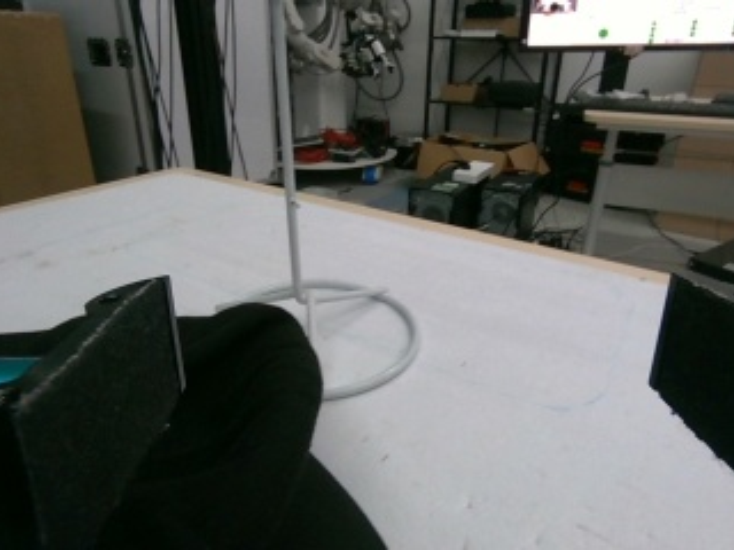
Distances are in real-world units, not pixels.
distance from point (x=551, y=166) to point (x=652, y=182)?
Roughly 3.5 ft

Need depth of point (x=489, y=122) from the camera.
Roughly 10.4 ft

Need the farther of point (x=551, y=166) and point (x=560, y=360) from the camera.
Point (x=551, y=166)

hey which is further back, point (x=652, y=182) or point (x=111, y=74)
Point (x=111, y=74)

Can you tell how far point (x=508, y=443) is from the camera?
Roughly 0.8 ft

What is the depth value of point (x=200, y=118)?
Roughly 4.2 ft

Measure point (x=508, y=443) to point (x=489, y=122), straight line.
Roughly 10.5 ft

